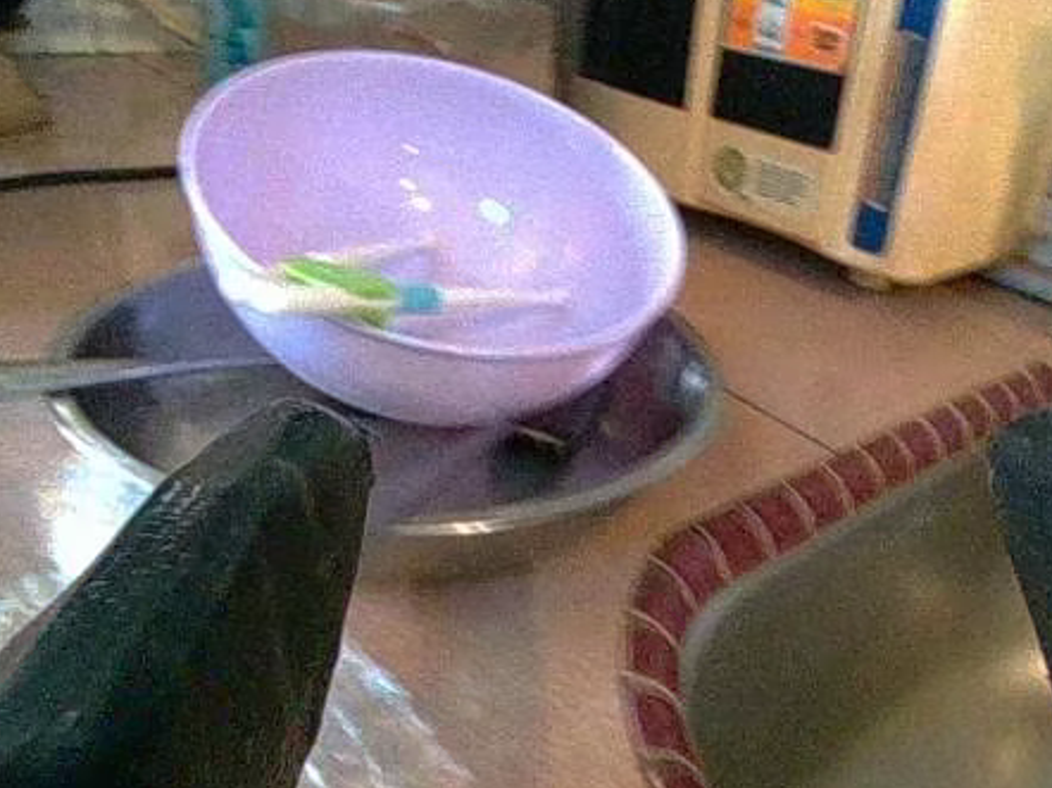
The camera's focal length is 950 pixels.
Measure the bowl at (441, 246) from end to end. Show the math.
Real size: about 13.3 cm
Edges: (178, 153), (651, 322)
Size in pixels = sqrt((651 - 178)^2 + (322 - 153)^2) = 502 px
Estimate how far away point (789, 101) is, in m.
0.416
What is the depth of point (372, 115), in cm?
31.9
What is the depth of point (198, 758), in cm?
6.1
